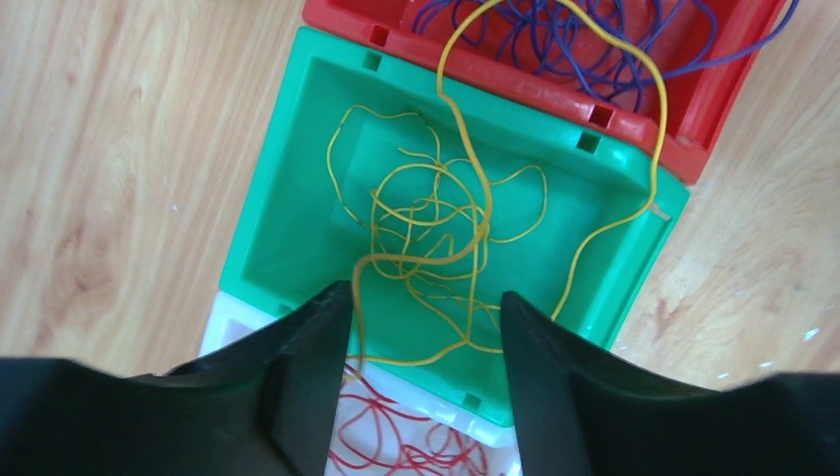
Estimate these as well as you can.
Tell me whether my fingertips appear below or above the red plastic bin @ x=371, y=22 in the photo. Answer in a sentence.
The fingertips appear below the red plastic bin @ x=371, y=22 in the photo.
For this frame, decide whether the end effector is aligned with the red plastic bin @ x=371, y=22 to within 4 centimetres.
no
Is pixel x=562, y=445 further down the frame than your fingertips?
Yes.
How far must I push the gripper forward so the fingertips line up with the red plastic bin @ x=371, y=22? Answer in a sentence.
The fingertips would come level with the red plastic bin @ x=371, y=22 after a forward move of 90 millimetres.
